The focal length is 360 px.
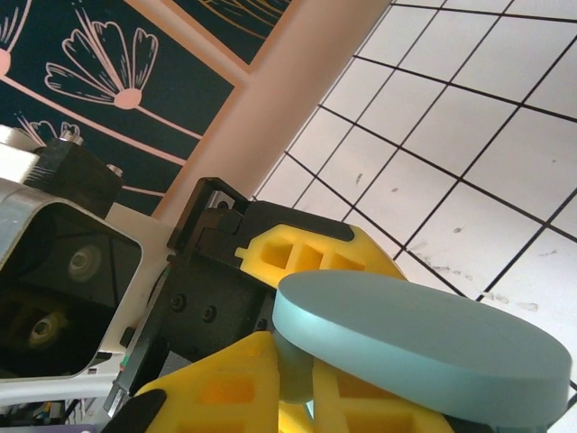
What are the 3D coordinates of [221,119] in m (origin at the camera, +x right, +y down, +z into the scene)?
(-0.119, -0.180, 0.635)

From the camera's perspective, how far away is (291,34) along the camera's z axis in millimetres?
618

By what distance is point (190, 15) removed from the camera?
0.536 meters

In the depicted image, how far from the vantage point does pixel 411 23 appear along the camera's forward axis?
54.1 cm

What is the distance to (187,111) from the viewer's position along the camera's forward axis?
1.974 feet

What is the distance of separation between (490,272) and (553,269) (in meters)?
0.050

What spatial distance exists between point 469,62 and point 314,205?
0.277 metres

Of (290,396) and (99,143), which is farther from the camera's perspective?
(99,143)

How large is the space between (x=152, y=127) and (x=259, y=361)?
1.929 feet

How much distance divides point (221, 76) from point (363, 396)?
616 mm

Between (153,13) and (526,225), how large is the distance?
0.552 meters

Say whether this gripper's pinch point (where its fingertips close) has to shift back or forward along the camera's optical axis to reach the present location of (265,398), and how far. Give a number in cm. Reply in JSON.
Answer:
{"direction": "back", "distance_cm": 3.2}

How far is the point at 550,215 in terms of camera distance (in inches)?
13.00

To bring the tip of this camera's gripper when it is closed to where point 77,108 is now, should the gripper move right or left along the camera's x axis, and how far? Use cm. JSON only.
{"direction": "left", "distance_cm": 31.5}

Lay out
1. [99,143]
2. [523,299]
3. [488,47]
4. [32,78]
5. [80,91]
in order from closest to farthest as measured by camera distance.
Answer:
[523,299]
[488,47]
[32,78]
[80,91]
[99,143]

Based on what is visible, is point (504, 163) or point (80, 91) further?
point (80, 91)

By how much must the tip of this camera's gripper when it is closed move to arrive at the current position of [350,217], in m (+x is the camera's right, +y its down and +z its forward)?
(0.083, -0.038, 0.397)

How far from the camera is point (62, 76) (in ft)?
1.631

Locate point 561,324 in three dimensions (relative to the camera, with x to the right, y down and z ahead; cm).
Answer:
(23.0, 8.8, 29.7)

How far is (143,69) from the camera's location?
0.542 meters

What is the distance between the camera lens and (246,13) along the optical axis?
571 millimetres

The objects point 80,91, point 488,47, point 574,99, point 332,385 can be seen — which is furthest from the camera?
point 80,91

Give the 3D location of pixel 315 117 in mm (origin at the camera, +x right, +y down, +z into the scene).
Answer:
(48, -178, 618)

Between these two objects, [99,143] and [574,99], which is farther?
[99,143]

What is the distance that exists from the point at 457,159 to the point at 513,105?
0.079m

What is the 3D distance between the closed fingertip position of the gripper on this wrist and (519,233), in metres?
0.335

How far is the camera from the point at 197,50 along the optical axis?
0.565m
